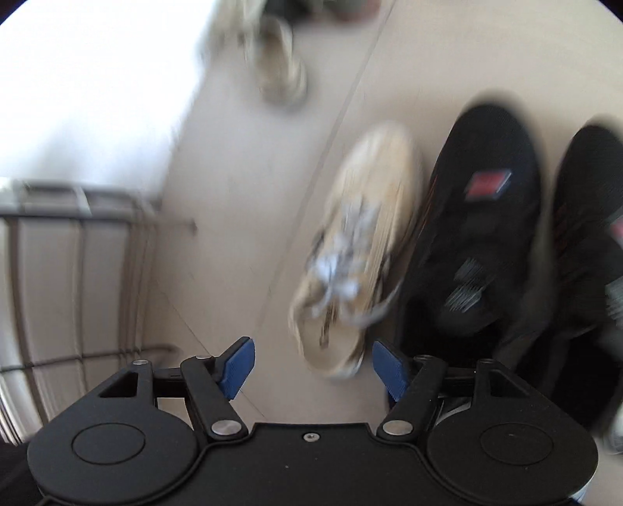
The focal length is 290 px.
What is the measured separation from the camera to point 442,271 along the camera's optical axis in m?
0.181

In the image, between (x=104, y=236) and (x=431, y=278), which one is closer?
(x=431, y=278)

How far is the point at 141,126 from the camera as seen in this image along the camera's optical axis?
50.8 centimetres

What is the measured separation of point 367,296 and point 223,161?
0.362 metres

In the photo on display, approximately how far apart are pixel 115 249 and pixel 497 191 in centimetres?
74.3

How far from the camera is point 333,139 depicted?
1.067 feet

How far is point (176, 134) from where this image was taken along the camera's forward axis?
58.2 centimetres

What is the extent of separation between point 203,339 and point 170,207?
12.33 inches

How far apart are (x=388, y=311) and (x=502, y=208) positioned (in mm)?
150

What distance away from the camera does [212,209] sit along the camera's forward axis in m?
0.480

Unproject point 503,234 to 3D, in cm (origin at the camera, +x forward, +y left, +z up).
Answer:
(16.3, -12.4, 2.6)

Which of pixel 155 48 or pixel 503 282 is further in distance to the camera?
pixel 155 48

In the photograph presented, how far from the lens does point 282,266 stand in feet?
1.218

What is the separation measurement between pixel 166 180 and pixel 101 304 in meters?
0.364

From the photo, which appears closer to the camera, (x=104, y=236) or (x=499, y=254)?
(x=499, y=254)

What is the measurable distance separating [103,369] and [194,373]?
88.9 centimetres

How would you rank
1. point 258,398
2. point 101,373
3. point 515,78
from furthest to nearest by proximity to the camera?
point 101,373
point 258,398
point 515,78

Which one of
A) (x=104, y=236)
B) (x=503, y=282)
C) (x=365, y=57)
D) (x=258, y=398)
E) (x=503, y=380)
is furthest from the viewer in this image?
(x=104, y=236)

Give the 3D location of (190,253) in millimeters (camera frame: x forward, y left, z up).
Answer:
(522, 239, 38)

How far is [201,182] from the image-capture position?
509mm

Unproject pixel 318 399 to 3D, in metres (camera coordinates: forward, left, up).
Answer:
(0.341, -0.004, -0.156)

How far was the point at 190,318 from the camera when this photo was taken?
20.52 inches

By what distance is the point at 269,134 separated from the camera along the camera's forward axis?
39.8 cm
